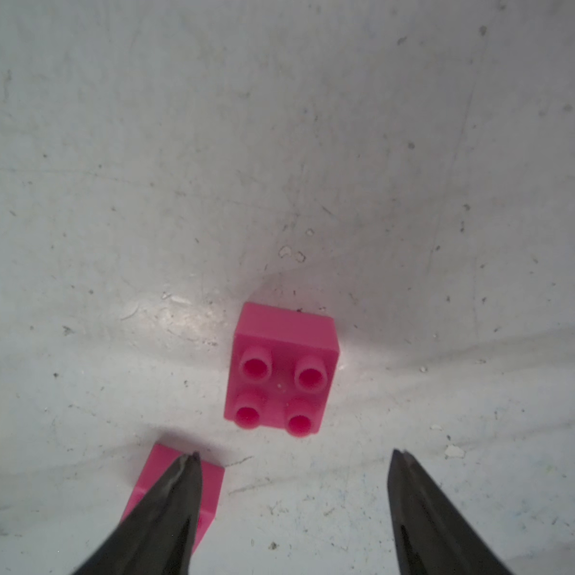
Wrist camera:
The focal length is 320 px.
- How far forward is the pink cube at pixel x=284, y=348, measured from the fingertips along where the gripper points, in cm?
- 1.4 cm
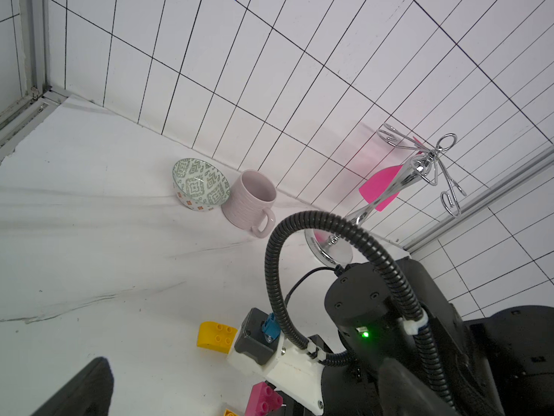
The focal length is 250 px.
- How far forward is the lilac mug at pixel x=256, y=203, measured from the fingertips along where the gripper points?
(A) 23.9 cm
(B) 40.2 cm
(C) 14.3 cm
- B
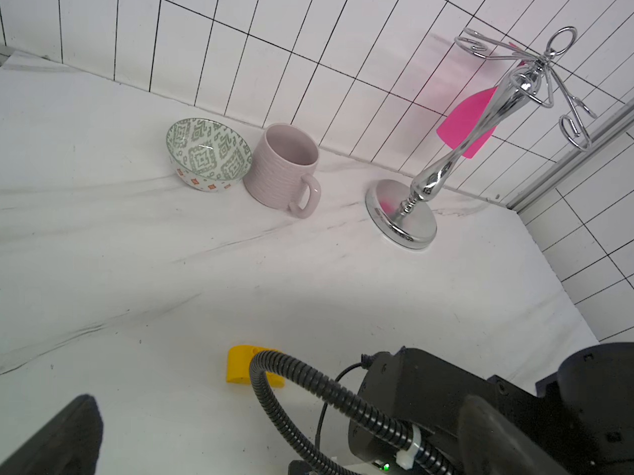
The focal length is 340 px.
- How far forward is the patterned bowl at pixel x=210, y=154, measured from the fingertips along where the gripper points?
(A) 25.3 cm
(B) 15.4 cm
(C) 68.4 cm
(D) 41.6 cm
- D
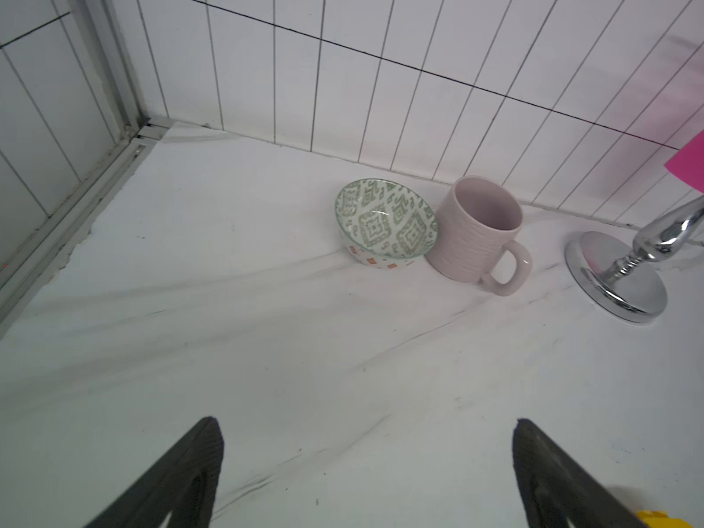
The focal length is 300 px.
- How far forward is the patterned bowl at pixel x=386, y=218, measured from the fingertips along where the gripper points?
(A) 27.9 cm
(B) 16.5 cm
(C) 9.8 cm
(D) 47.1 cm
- A
